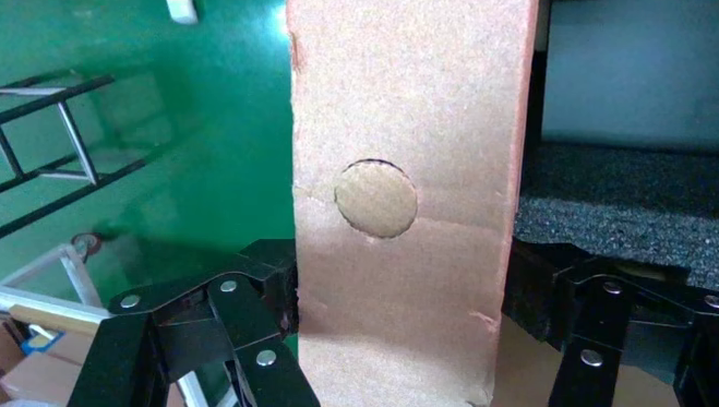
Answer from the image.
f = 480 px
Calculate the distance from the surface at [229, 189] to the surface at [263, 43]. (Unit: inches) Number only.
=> 18.4
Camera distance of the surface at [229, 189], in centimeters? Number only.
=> 140.7
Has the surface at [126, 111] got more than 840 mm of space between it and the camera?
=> Yes
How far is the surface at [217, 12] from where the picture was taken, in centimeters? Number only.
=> 112.3
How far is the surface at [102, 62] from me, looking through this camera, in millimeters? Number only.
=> 1333
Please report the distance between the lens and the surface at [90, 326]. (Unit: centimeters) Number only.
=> 125.0
